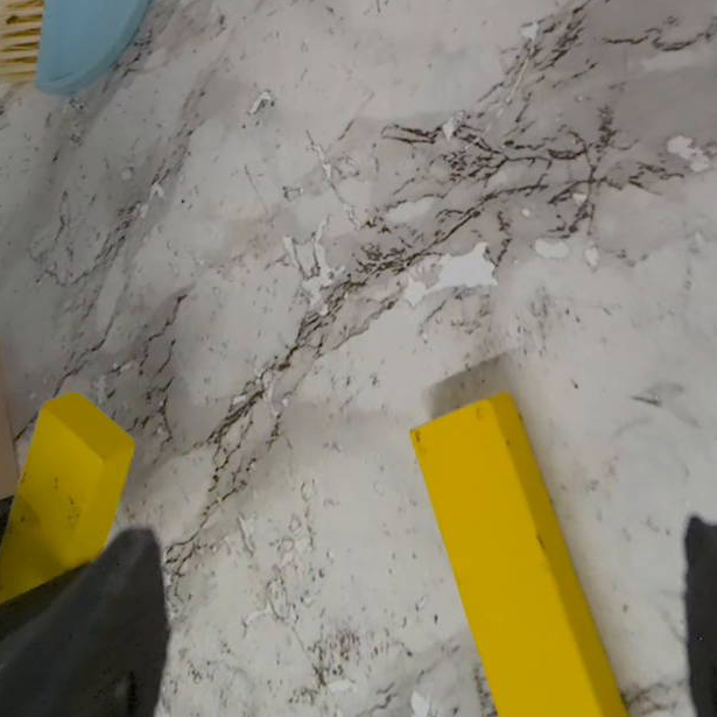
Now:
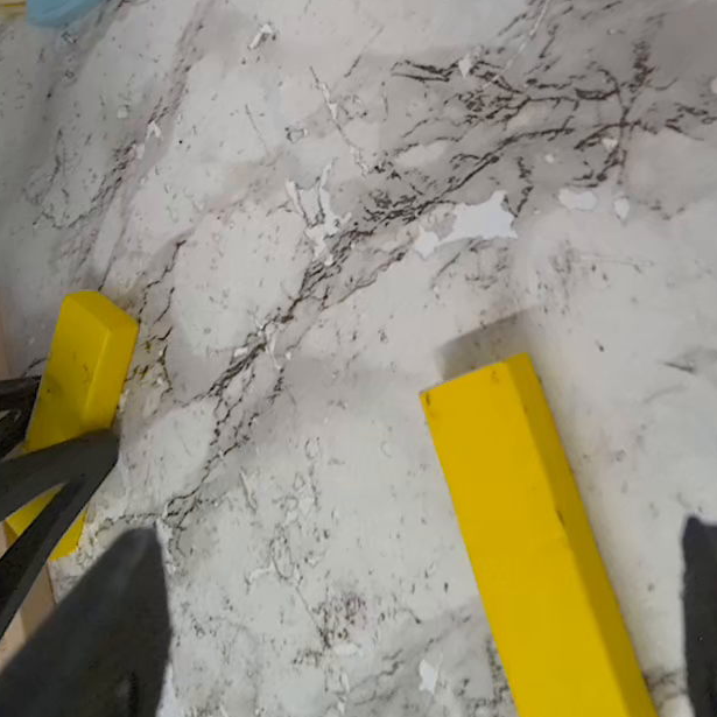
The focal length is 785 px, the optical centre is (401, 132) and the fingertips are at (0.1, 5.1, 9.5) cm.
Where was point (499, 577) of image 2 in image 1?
[486, 604]
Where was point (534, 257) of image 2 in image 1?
[514, 302]
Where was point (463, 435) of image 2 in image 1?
[451, 470]
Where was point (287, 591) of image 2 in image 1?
[283, 631]
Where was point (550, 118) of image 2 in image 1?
[527, 175]
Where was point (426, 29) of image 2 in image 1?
[412, 96]
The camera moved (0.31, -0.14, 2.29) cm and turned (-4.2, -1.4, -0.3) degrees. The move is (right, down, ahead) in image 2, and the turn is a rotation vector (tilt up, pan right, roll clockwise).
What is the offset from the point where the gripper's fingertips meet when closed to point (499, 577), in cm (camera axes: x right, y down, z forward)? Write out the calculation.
Same point in image 1: (486, 604)
Lens distortion: small, but non-square pixels can throw off triangulation
Estimated depth: about 19.9 cm
Right of the camera: about 2.5 cm
Down from the camera: about 10.5 cm
From the fingertips = (right, down, depth) - fingertips = (2.5, 10.5, 19.9) - (0.1, 5.1, 9.5) = (2.4, 5.4, 10.4) cm
Is that point where the fingertips would close? no
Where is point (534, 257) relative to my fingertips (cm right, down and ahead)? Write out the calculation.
Same point in image 1: (514, 302)
Lens distortion: small, but non-square pixels can throw off triangulation
Estimated depth: about 21.7 cm
Right of the camera: about 3.7 cm
Down from the camera: about 3.2 cm
From the fingertips = (right, down, depth) - fingertips = (3.7, 3.2, 21.7) - (0.1, 5.1, 9.5) = (3.6, -1.9, 12.2) cm
Is that point where the fingertips would close? no
